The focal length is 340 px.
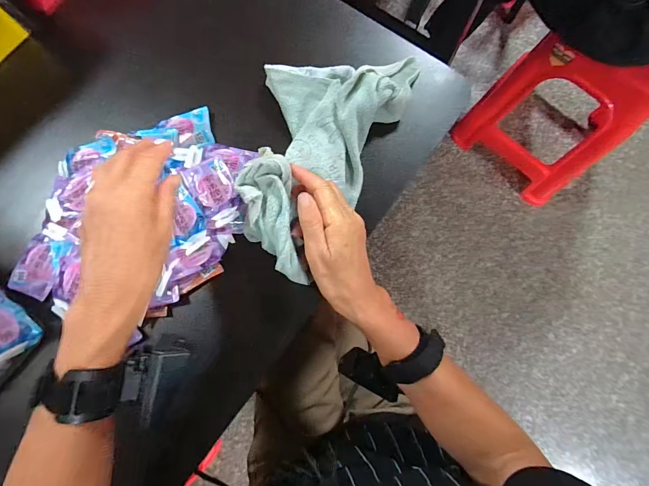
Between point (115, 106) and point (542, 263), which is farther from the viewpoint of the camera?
point (542, 263)

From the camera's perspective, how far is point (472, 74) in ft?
3.927

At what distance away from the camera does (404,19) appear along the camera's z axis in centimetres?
67.6

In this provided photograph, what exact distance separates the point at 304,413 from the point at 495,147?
1027mm

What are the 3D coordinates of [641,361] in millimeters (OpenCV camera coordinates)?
(968, 363, 1035)

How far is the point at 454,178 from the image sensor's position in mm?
1157

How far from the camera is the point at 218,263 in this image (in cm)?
36.6

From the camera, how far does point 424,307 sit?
42.31 inches

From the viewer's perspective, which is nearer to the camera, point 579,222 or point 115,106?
point 115,106

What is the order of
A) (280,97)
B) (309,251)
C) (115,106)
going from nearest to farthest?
(309,251) < (280,97) < (115,106)

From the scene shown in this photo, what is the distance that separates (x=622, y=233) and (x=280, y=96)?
1.204 m

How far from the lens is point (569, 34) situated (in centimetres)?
70.8

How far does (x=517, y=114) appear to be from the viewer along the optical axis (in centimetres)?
118.4

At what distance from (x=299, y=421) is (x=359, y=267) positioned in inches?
10.82

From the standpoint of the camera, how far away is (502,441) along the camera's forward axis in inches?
12.38

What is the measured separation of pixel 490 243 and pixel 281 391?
2.983 ft

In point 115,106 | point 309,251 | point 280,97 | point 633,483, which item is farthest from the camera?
point 633,483

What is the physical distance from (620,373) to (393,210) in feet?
2.823

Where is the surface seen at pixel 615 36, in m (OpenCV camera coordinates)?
(0.546, -0.389, 0.638)

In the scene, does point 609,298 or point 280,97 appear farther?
point 609,298

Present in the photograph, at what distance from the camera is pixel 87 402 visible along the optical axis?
0.234m

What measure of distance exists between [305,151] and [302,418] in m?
0.355

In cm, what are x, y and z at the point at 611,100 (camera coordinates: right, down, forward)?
(63.1, -31.4, 74.7)
